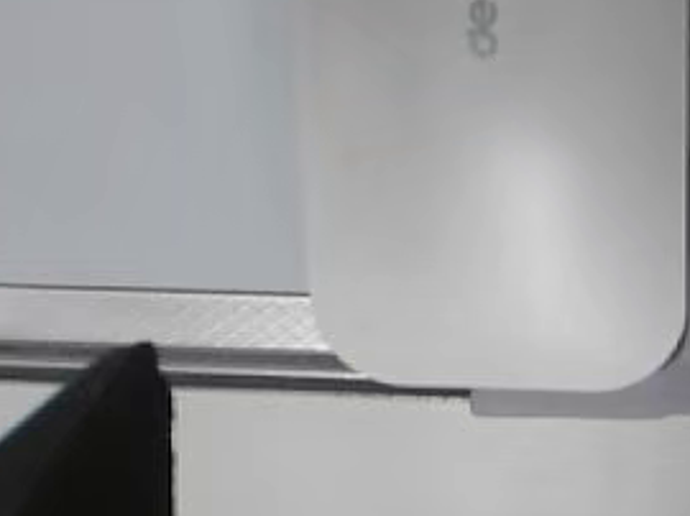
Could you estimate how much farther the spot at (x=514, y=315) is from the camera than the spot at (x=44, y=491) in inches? 4 inches
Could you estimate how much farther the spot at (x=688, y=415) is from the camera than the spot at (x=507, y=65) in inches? 2 inches
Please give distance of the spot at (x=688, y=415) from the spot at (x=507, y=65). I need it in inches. 3 inches
